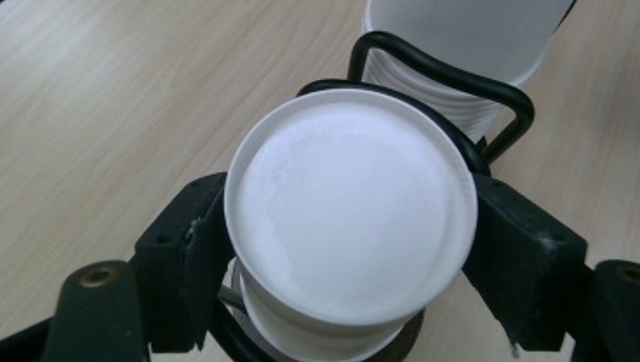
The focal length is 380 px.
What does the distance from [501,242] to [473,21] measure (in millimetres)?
75

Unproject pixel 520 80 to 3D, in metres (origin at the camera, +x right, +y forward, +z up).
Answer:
(0.077, 0.146, 0.038)

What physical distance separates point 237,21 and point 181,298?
27.9 centimetres

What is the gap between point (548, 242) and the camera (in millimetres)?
66

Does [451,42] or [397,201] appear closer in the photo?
[397,201]

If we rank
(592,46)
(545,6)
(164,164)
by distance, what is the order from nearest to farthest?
(545,6) < (164,164) < (592,46)

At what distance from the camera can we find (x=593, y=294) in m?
0.064

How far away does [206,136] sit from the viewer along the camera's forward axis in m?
0.258

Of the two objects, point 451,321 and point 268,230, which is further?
point 451,321

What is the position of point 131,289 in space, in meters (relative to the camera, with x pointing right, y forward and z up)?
(-0.031, 0.061, -0.018)

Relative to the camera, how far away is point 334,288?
0.239 ft

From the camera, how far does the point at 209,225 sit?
0.263 feet

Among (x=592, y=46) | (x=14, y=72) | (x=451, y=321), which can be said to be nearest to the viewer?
(x=451, y=321)

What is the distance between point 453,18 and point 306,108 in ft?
0.214

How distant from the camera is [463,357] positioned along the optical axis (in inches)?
8.23

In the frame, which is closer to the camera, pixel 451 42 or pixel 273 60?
pixel 451 42

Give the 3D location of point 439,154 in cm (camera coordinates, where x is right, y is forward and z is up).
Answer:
(2.5, 8.1, 0.6)

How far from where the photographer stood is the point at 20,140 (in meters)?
0.251

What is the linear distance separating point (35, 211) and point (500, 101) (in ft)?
0.875

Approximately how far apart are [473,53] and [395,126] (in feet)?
0.216

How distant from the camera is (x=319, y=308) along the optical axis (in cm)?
7.1

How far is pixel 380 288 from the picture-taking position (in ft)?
0.241

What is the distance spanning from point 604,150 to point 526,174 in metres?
0.062
